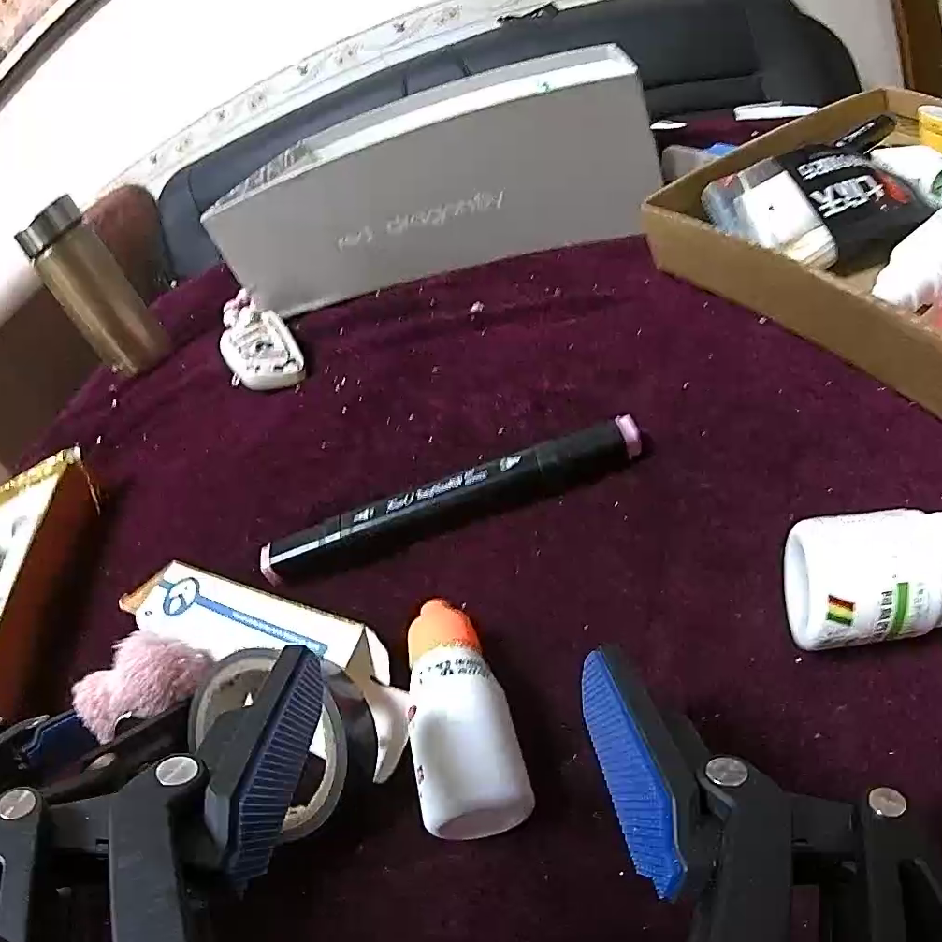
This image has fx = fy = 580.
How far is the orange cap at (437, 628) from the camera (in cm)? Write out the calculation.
True span ≈ 1.8 cm
Opposite edges: (407, 635), (469, 621)
Span in the image = √((469 − 407)² + (635 − 621)²) = 64 px
Depth = focal length × true span / span in the image = 580 × 1.8 / 64 = 16.3 cm
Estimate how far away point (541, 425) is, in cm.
22.4
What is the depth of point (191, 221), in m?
1.318
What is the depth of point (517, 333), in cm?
27.0
